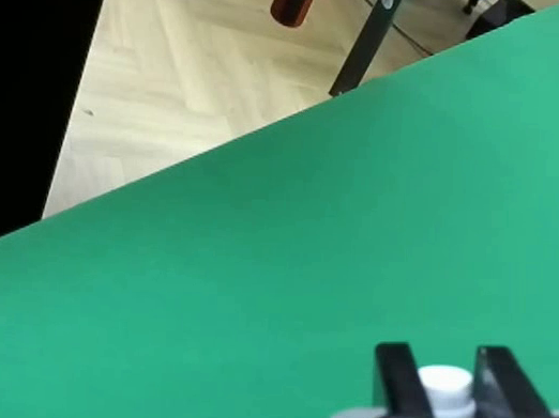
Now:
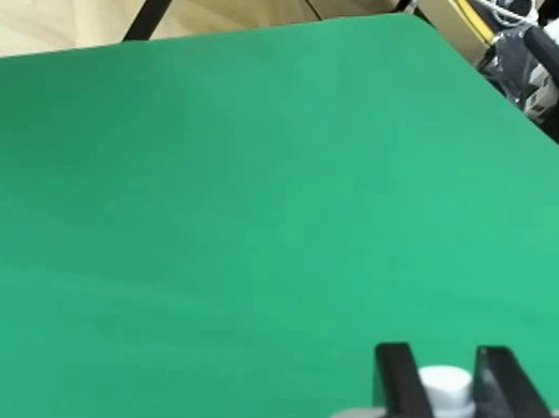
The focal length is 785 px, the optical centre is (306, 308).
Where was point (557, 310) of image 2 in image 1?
out of view
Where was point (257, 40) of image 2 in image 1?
[471, 54]
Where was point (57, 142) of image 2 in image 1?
[362, 193]
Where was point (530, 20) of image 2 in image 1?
out of view
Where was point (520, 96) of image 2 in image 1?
out of view
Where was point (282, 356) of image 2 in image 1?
out of view
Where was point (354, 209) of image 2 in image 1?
out of view
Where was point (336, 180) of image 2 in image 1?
out of view
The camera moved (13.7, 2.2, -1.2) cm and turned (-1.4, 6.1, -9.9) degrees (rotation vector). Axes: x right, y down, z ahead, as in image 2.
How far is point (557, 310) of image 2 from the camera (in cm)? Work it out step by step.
Match in image 1: out of view, so can't triangulate
Estimated depth ~ 70.4 cm
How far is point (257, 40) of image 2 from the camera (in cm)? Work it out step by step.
Match in image 1: (471, 54)
Lens distortion: small
Without the rotation = (471, 54) rotated by (1.4, -6.1, 9.9) degrees = (429, 63)
Shift in x = 429 - 257 = 172 px
Pixels from centre = 429 - 306 = 123 px
Depth = (focal length * move right - pixels from centre * move ahead) / shift = (785 * 13.7 - 123 * (-1.2)) / 172 = (10754.5 - (-147.6)) / 172 = 10902.1 / 172 = 63.4 cm
